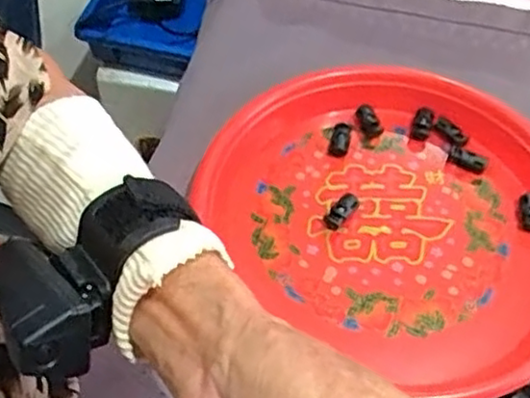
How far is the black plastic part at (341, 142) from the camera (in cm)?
50.4
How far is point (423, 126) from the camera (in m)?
0.509
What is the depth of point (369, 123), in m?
0.512
